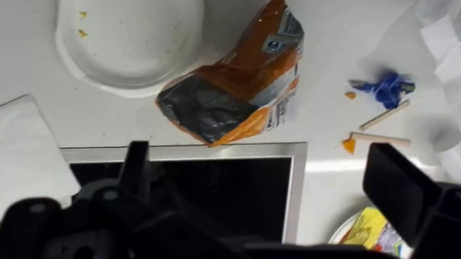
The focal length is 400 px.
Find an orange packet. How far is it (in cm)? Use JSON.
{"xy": [249, 80], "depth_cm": 30.8}
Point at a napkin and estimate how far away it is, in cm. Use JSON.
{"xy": [3, 155], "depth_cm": 42.7}
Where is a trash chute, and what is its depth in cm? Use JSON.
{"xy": [296, 190], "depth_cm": 48.1}
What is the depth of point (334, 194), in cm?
48.9
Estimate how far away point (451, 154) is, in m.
0.456
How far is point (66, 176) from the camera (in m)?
0.442
